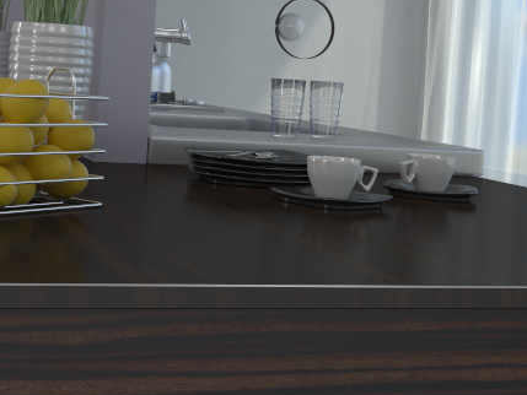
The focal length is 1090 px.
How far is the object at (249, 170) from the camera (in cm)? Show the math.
Edge pixels: (192, 169), (307, 175)
Real size ~ 19.7 cm
Size in pixels = sqrt((307 - 192)**2 + (175 - 169)**2) = 115 px
Distance from the camera = focal length * real size / size in pixels = 1090 * 19.7 / 115 = 186.7 cm
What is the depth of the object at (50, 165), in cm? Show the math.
Edge pixels: (33, 149), (68, 177)
Real size ~ 5.6 cm
Size in pixels = sqrt((68 - 33)**2 + (177 - 149)**2) = 45 px
Distance from the camera = focal length * real size / size in pixels = 1090 * 5.6 / 45 = 135.6 cm
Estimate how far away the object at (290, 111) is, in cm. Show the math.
Edge pixels: (288, 78), (286, 137)
Real size ~ 12.1 cm
Size in pixels = sqrt((288 - 286)**2 + (137 - 78)**2) = 59 px
Distance from the camera = focal length * real size / size in pixels = 1090 * 12.1 / 59 = 223.5 cm
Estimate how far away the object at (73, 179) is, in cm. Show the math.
Edge pixels: (82, 163), (50, 196)
Real size ~ 5.9 cm
Size in pixels = sqrt((82 - 50)**2 + (196 - 163)**2) = 46 px
Distance from the camera = focal length * real size / size in pixels = 1090 * 5.9 / 46 = 139.8 cm
